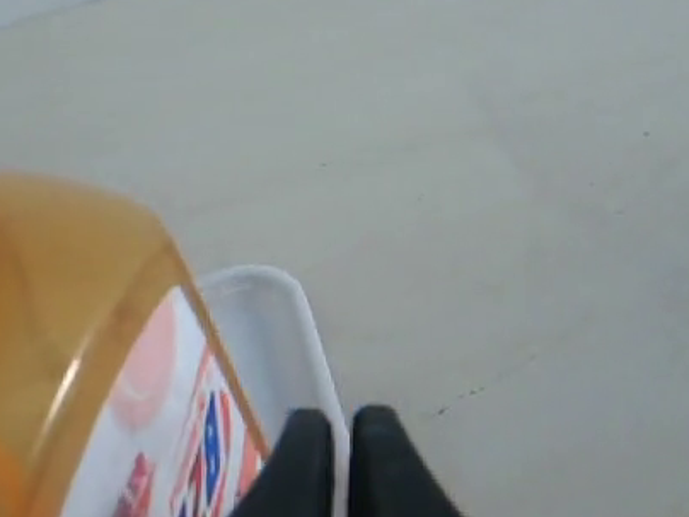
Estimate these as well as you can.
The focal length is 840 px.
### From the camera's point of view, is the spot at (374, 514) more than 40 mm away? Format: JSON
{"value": true}

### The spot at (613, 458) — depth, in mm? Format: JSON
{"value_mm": 304}

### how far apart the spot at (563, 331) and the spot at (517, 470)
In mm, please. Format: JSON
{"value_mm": 65}

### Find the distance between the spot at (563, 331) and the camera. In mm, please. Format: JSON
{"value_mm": 343}

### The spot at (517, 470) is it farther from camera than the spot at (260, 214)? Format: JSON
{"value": false}

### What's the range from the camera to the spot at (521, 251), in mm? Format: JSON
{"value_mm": 375}

